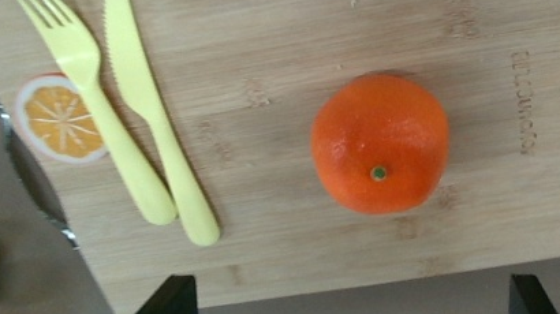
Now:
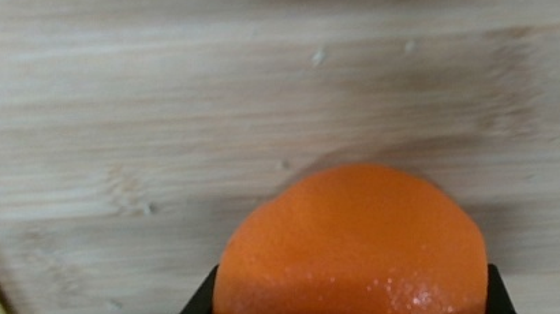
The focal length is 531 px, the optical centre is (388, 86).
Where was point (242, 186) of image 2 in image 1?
[318, 82]
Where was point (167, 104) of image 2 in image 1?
[275, 38]
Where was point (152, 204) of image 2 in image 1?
[269, 98]
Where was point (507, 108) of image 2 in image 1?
[459, 20]
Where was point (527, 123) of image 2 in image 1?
[472, 27]
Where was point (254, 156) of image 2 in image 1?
[324, 63]
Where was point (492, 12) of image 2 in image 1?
out of view
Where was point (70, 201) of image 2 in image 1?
[225, 101]
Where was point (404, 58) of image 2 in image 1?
out of view
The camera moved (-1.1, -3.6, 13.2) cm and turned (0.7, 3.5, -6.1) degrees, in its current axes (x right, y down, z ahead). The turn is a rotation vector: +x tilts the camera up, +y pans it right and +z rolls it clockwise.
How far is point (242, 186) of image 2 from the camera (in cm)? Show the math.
Same point in image 1: (318, 82)
Lens distortion: small
Without the rotation = (318, 82) rotated by (-0.7, -3.5, 6.1) degrees = (285, 79)
Shift in y = 79 - 186 = -107 px
Pixels from centre = 79 - 86 = -7 px
Depth = (focal length * move down - pixels from centre * move ahead) / shift = (531 * (-3.6) - (-7) * 13.2) / (-107) = (-1911.6 - (-92.4)) / (-107) = -1819.2 / (-107) = 17.0 cm
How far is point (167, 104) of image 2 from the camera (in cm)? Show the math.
Same point in image 1: (275, 38)
Lens distortion: small
Without the rotation = (275, 38) rotated by (-0.7, -3.5, 6.1) degrees = (246, 30)
Shift in x = 246 - 167 = 79 px
Pixels from centre = 246 - 388 = -142 px
Depth = (focal length * move right - pixels from centre * move ahead) / shift = (531 * (-1.1) - (-142) * 13.2) / 79 = (-584.1 - (-1874.4)) / 79 = 1290.3 / 79 = 16.3 cm
